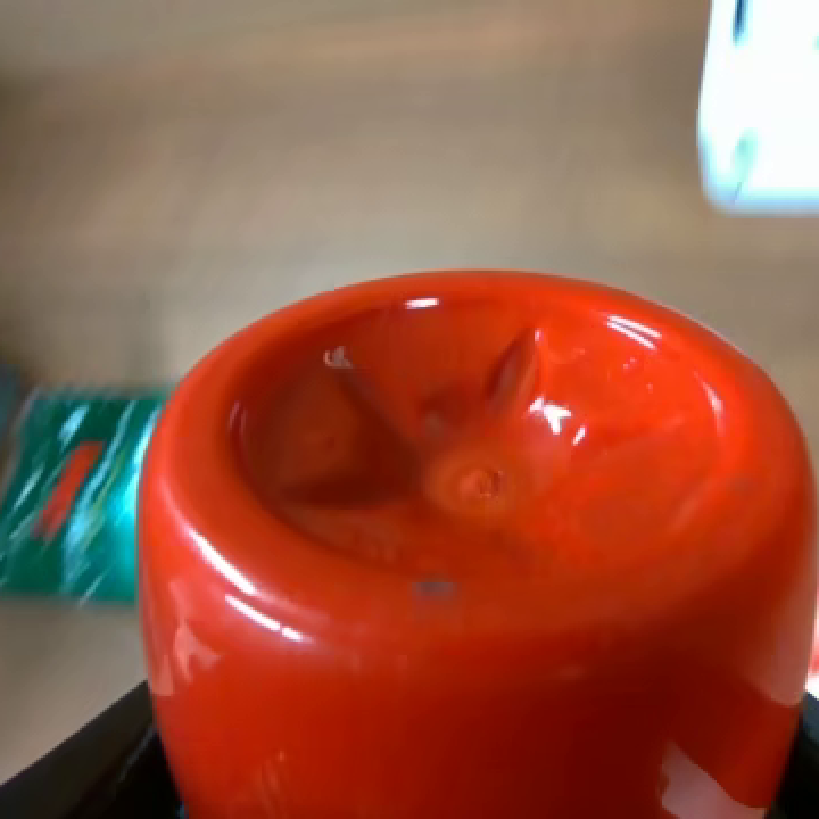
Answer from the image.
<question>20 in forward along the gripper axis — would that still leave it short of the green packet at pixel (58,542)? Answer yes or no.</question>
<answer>no</answer>
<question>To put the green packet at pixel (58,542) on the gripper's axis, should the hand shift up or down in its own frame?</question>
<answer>down</answer>
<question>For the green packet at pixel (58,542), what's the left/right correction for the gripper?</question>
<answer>25.1 cm left</answer>
